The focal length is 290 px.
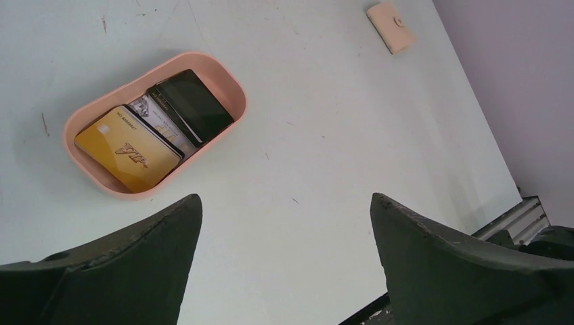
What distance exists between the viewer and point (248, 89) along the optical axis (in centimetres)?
40.7

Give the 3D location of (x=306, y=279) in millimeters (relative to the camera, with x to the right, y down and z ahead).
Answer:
(23, 148, 369)

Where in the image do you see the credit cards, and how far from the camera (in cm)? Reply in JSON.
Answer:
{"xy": [159, 125], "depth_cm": 33.3}

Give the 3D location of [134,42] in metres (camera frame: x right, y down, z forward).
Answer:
(-0.186, -0.146, 0.348)

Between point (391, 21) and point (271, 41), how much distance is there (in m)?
0.30

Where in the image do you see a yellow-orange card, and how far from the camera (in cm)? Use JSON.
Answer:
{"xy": [127, 149], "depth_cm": 29.8}

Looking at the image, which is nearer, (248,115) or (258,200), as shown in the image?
(258,200)

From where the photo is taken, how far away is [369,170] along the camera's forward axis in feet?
1.56

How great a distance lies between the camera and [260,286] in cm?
34.0

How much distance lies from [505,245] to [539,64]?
433 millimetres

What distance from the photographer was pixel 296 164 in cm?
41.0

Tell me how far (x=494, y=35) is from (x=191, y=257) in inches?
35.67

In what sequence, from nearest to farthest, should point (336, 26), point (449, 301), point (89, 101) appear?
point (449, 301) → point (89, 101) → point (336, 26)

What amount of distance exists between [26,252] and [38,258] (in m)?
0.01

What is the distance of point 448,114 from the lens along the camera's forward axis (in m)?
0.64

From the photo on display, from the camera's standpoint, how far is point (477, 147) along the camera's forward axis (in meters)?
0.66

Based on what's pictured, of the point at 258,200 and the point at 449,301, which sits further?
the point at 258,200

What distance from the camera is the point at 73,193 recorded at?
0.28m

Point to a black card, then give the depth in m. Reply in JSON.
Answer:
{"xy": [192, 105], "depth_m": 0.351}

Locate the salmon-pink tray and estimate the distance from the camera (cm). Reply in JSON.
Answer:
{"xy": [241, 102], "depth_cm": 36.3}

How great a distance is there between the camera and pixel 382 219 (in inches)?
5.04
